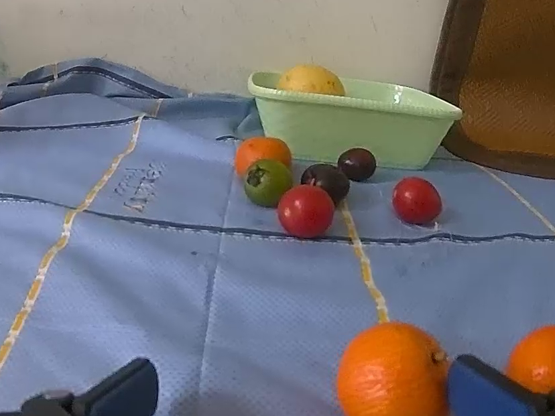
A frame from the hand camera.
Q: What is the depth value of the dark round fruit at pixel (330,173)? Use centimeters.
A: Close to 30.1 cm.
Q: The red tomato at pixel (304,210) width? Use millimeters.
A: 29 mm or so.
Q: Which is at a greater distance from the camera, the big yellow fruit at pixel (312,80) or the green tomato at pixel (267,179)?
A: It's the big yellow fruit.
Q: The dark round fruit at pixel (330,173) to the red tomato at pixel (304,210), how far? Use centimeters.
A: Approximately 5.3 cm.
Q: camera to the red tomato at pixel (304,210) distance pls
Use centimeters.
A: 25.7 cm or so.
